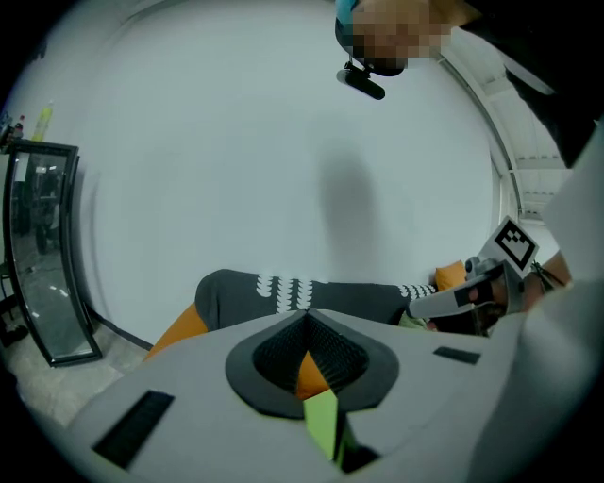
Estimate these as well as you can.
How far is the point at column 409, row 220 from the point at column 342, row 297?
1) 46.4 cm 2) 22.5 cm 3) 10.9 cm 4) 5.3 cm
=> 1
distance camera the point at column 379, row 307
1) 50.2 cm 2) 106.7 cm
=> 1
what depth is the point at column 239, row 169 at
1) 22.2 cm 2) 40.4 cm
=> 2
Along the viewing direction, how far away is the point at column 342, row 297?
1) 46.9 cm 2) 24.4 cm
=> 1
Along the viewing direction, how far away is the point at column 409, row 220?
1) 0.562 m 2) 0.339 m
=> 1
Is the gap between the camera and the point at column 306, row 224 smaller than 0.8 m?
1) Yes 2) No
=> 1
